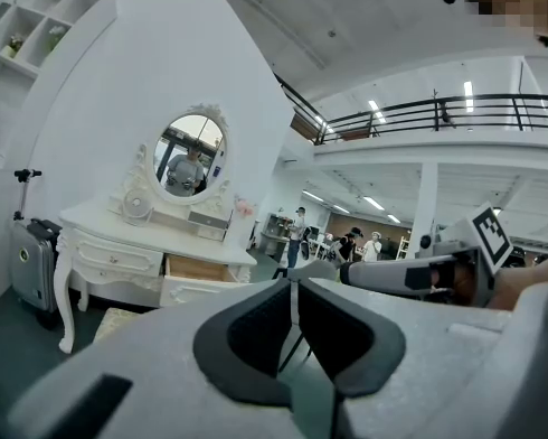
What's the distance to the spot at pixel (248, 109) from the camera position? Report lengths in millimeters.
Estimated at 1153 millimeters.
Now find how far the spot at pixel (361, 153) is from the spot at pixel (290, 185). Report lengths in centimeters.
I get 242.7 centimeters.
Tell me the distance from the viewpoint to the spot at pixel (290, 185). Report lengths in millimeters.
4789 millimeters.
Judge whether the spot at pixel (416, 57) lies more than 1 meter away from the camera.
yes
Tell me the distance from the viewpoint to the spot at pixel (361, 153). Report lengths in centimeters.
I'd say 264.0 centimeters.
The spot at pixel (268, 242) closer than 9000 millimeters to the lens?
yes
